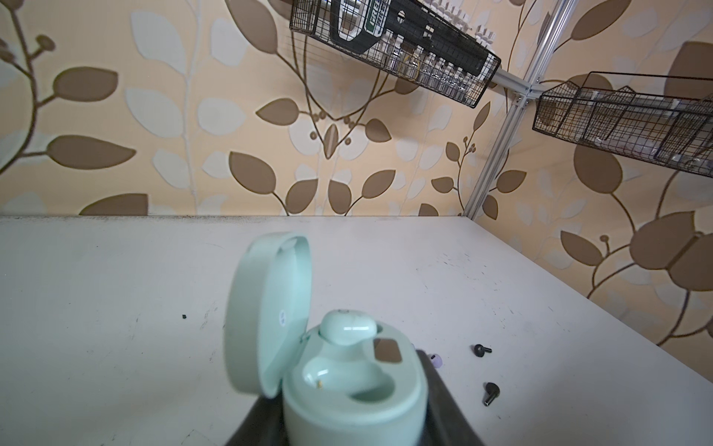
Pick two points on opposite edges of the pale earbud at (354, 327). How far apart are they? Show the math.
Physical size ≈ 2.0 cm
Endpoints: (319, 327), (376, 327)
Apparent size = 376 - 319 = 57 px
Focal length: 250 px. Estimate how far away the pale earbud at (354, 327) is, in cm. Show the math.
Distance = focal length * physical size / apparent size = 250 * 2.0 / 57 = 8.8 cm
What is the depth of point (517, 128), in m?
0.814
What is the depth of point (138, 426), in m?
0.218
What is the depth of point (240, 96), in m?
0.472
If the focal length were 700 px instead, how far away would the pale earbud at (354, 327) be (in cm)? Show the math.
Distance = focal length * physical size / apparent size = 700 * 2.0 / 57 = 24.6 cm
